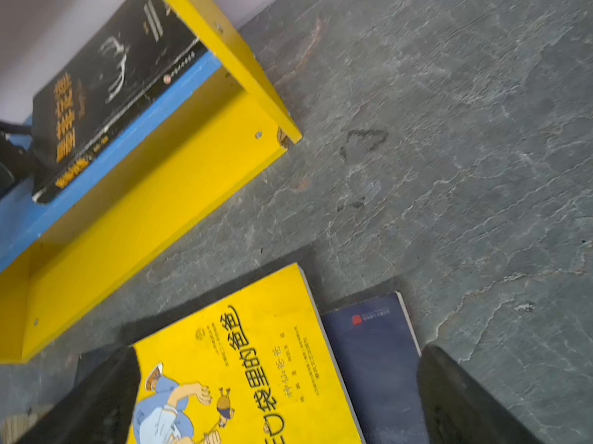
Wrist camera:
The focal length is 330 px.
If y coordinates were measured upward from the bottom edge of the photo, which of the yellow book at [244, 410] or the navy book at [370, 333] would have the smaller y?
the yellow book
A person stands across from the camera looking straight at it. To that person, is the yellow book at [244, 410] on the right or left side of the navy book at [370, 333]?
right
Seen from the camera, is the motion right or left when the hand shifts sideways from where the navy book at [370, 333] is to where the yellow book at [244, 410] is?
left
